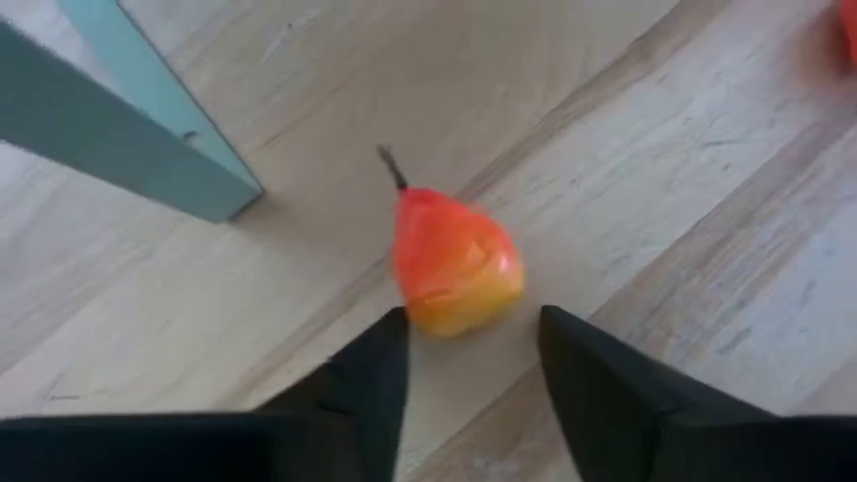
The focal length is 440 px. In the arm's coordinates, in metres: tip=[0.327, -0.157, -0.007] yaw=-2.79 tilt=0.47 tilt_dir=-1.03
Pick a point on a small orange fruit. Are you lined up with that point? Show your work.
Small orange fruit: pixel (454, 261)
Where the gripper would land: (471, 321)
Gap right in the picture ≈ -0.004 m
Gap up in the picture ≈ 0.014 m
Picture right, in the arm's axes = (cos(yaw), sin(yaw)) = (cos(-2.79), sin(-2.79)) = (-0.939, -0.344)
Picture up, in the arm's axes = (-sin(yaw), cos(yaw)) = (0.344, -0.939)
Move = gap right · picture right + gap up · picture up = -0.004 · (-0.939, -0.344) + 0.014 · (0.344, -0.939) = (0.009, -0.012) m
New position = tip + move = (0.327, -0.157) + (0.009, -0.012) = (0.336, -0.169) m
Length of the move = √(0.009² + (-0.012)²) = 0.015 m
Lined up (within 0.02 m)? 0.015 < 0.02, so yes
